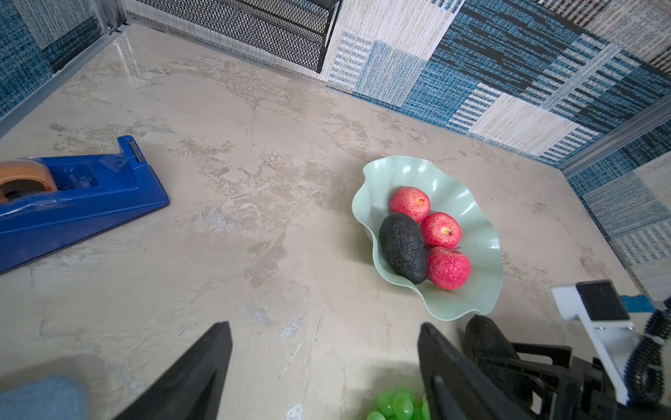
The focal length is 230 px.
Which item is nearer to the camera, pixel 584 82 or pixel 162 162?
pixel 162 162

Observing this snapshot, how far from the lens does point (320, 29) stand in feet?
1.52

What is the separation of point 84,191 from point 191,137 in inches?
6.30

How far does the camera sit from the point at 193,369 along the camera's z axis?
7.6 cm

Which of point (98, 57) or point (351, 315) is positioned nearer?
point (351, 315)

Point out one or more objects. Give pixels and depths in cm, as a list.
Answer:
- blue tape dispenser [72,196]: 20.6 cm
- dark avocado [403,247]: 30.2 cm
- pale green fruit bowl [472,291]: 30.9 cm

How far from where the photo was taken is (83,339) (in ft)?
0.67

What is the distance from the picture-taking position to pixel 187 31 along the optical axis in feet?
1.57

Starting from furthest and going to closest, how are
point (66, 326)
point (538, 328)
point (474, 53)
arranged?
1. point (474, 53)
2. point (538, 328)
3. point (66, 326)

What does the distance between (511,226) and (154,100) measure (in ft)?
2.23

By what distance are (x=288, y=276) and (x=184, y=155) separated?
21.5 cm

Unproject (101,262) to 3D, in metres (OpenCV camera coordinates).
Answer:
(-0.224, 0.057, 0.237)

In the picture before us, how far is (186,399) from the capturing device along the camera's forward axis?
73 millimetres

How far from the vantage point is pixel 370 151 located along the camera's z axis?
46.2 centimetres

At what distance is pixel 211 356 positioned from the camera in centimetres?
8.4

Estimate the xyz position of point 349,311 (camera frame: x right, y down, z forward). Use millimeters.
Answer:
(32, 125, 289)

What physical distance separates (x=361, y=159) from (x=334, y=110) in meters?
0.13

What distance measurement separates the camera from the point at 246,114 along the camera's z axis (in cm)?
41.0
